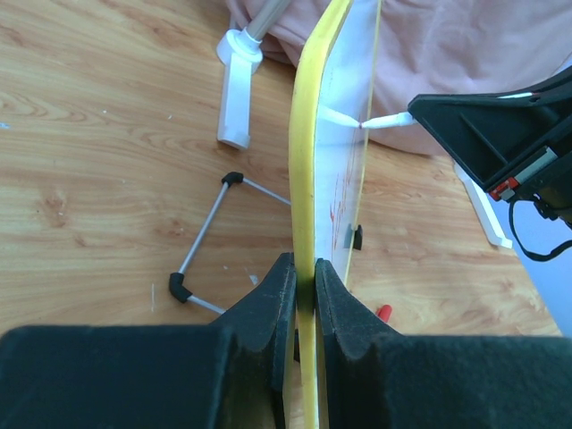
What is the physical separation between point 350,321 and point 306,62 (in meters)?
0.06

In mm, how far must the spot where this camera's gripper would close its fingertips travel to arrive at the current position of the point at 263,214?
261

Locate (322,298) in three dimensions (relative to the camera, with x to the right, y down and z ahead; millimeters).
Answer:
(10, 22, 101)

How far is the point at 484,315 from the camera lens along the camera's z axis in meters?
0.55

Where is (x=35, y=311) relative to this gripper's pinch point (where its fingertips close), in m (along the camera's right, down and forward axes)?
(-0.166, 0.042, 0.102)

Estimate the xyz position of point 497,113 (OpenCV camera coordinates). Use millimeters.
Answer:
(146, -70, 257)

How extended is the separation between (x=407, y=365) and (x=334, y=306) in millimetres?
63

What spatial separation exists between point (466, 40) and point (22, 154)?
492mm

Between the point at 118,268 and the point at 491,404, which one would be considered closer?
the point at 491,404

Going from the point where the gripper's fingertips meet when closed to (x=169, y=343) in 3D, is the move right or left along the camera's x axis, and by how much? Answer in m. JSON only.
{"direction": "left", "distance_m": 0.018}

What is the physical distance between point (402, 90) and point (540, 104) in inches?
11.69

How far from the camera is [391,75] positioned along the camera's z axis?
513 millimetres

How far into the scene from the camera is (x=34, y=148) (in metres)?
0.31

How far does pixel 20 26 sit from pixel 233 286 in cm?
30.6

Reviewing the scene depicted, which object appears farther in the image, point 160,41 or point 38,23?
point 160,41

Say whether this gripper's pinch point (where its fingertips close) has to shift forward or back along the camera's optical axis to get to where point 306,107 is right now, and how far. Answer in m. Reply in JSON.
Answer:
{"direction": "back", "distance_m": 0.055}

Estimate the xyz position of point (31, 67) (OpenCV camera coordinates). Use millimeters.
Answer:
(-221, -128, 346)

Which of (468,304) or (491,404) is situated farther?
(468,304)

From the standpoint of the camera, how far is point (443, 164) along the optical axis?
764mm

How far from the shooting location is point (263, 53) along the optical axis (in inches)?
22.00

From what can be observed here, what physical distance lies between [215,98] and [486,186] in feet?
1.06

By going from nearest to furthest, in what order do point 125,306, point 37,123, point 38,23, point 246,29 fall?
point 125,306, point 37,123, point 38,23, point 246,29

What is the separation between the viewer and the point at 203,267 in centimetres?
33.5

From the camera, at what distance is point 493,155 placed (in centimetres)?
26.8

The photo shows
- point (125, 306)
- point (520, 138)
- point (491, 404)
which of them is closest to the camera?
point (491, 404)

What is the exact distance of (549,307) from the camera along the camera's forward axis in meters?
0.74

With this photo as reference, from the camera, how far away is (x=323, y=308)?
3.69 inches
